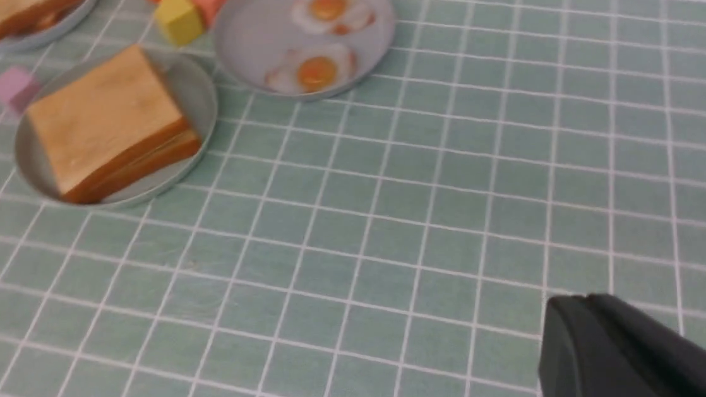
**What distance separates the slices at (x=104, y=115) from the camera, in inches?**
19.5 inches.

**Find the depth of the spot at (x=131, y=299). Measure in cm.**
45.8 centimetres.

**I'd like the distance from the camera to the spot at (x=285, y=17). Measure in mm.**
616 millimetres.

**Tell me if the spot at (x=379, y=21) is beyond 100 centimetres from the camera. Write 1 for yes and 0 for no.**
0

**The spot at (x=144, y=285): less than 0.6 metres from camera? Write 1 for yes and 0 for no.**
1

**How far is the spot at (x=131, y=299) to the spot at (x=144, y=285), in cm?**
1.4 centimetres.

